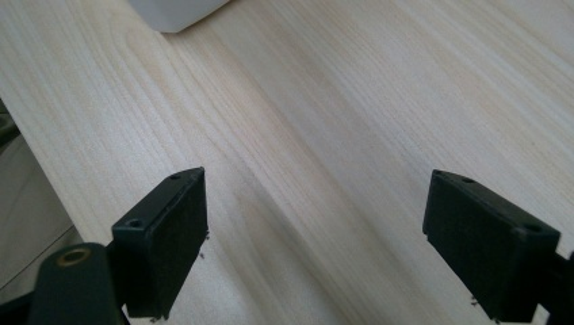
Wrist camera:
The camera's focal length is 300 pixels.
Query: depth from camera for the spot at pixel (x=126, y=79)
Result: 14.8 centimeters
Query: How far does the spot at pixel (x=115, y=127) lie from the point of view of this shot?
Result: 14.3 centimeters
Query: Is the spot at pixel (x=290, y=226) farther from the camera than the spot at pixel (x=88, y=20), or is it the other way around?
Result: The spot at pixel (x=88, y=20)
Query: I'd like to know the distance between the spot at pixel (x=303, y=159) and the spot at pixel (x=532, y=157).
Result: 10.2 centimeters
Query: Range to the spot at pixel (x=303, y=159)?
Result: 13.6 centimeters
Query: need distance the spot at pixel (x=370, y=41) to the spot at pixel (x=88, y=20)
Result: 14.8 centimeters
Query: Say the depth of the spot at pixel (x=370, y=41).
Result: 14.6 centimeters
Query: For this image, determine the depth of the spot at pixel (x=532, y=157).
Result: 13.1 centimeters
